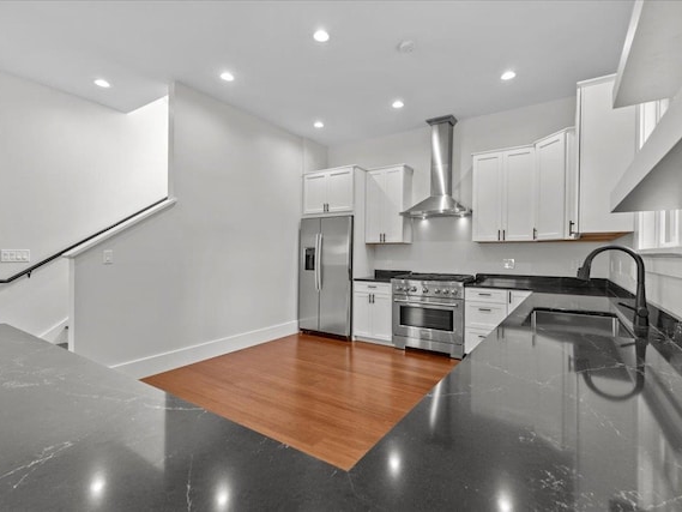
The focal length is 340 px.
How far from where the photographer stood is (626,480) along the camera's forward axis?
17.3 inches

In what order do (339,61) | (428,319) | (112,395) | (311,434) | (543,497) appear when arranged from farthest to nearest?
(428,319), (339,61), (311,434), (112,395), (543,497)

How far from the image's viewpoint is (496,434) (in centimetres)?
56

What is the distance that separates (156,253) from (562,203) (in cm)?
411

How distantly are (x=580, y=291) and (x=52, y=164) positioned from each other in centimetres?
544

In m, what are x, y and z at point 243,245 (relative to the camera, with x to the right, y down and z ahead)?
(-1.21, -0.13, 4.26)

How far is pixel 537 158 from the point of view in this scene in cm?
358

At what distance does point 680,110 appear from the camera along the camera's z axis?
1.43 feet

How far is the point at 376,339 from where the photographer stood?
4465 mm

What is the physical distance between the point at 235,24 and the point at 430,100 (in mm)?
2215

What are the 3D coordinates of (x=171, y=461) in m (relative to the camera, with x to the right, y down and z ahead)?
(-0.25, 0.30, 0.51)

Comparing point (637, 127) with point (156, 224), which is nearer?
point (637, 127)

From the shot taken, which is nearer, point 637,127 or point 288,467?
point 288,467

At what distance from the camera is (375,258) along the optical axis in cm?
519

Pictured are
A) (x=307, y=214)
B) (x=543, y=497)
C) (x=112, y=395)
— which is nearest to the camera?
(x=543, y=497)

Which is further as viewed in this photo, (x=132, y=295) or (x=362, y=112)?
(x=362, y=112)

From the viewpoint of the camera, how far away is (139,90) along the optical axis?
12.1 ft

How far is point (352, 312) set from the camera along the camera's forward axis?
4.65 m

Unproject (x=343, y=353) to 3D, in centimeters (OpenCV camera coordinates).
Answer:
(3, 116, 407)

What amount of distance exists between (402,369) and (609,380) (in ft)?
9.25

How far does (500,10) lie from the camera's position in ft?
7.96

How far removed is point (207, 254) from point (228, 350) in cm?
115

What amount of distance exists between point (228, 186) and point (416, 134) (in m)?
2.68
